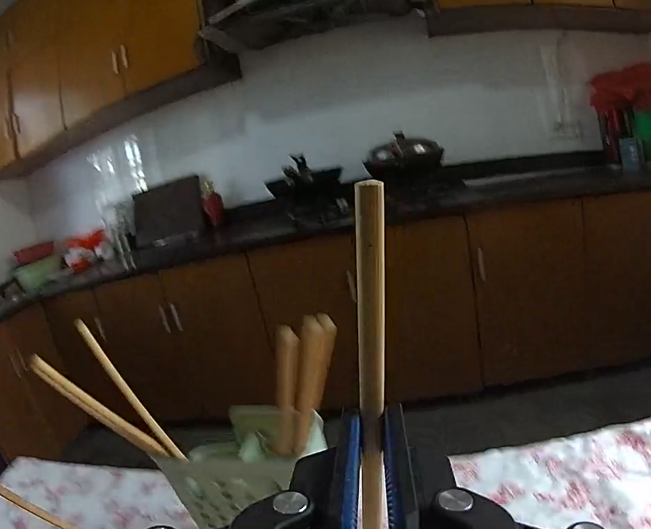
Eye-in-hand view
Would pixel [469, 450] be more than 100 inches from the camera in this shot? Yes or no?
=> No
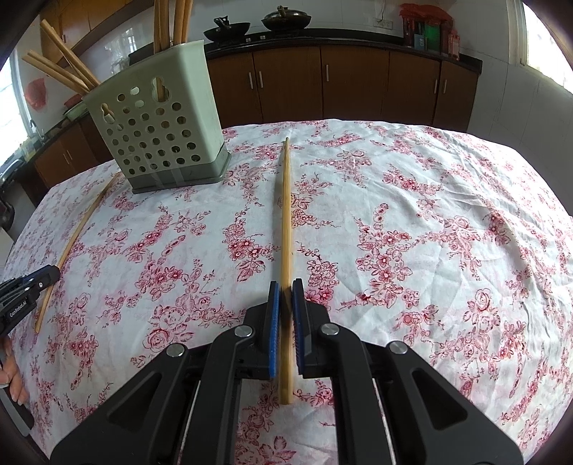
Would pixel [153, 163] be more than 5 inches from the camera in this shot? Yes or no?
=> Yes
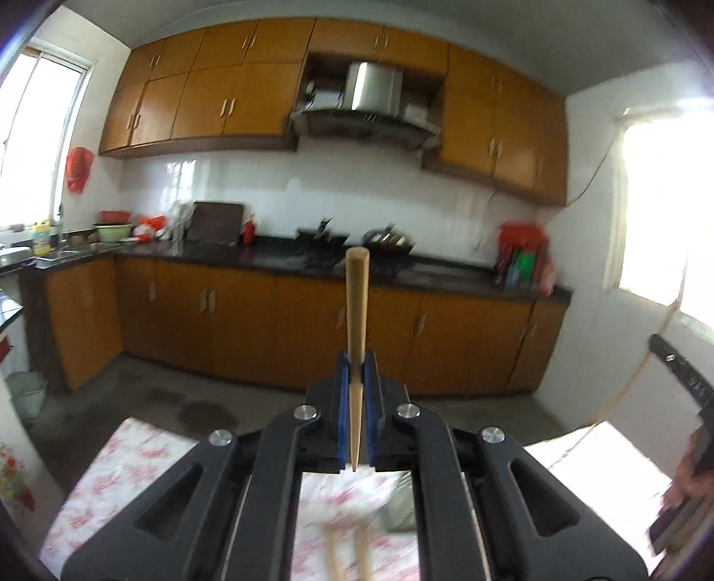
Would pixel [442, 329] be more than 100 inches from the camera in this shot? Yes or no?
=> No
